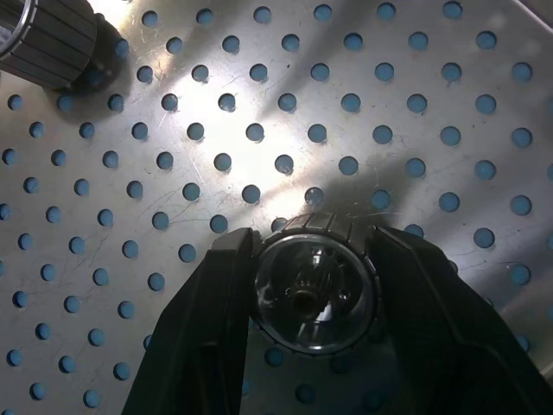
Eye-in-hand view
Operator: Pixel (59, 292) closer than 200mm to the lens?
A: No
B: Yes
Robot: B
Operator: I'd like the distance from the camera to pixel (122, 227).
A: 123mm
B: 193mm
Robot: A
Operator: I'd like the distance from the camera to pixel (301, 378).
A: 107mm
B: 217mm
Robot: A
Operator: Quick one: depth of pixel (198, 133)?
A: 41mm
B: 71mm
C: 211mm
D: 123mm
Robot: D
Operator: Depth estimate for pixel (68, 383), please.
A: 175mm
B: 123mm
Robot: B
